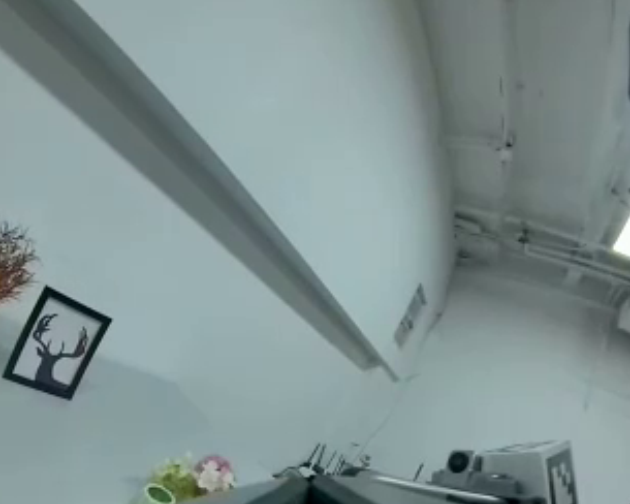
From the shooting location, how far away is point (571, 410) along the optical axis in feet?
6.96

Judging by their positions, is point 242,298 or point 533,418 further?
point 533,418

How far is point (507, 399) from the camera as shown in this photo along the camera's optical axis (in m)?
2.38

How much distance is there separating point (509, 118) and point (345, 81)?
1.18 m

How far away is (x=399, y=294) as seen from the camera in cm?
223.1

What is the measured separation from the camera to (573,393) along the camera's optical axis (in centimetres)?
219.8

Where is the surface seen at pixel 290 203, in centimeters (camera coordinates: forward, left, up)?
(120.4, 9.3, 18.6)

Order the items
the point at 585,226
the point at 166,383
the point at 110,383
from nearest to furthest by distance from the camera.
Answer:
the point at 110,383
the point at 166,383
the point at 585,226

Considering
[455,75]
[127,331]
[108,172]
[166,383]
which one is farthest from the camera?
[455,75]

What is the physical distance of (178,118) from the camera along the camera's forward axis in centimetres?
83.9

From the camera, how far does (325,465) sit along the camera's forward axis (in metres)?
2.18

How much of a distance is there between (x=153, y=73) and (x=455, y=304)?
3202 mm

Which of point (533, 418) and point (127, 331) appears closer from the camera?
point (127, 331)

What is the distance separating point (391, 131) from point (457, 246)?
1.94 metres

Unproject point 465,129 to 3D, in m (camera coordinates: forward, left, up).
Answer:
(2.160, -1.066, 0.921)

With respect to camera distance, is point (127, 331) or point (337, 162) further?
point (337, 162)

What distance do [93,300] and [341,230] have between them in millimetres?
1070

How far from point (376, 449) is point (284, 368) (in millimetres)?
1686

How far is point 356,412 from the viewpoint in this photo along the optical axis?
8.065 ft

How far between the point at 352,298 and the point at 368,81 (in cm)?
109.3

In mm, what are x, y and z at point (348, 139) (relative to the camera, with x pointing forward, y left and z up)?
(1401, -145, 502)

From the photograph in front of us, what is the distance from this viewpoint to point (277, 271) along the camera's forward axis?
1437 mm

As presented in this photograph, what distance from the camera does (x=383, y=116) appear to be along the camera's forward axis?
1.57 metres
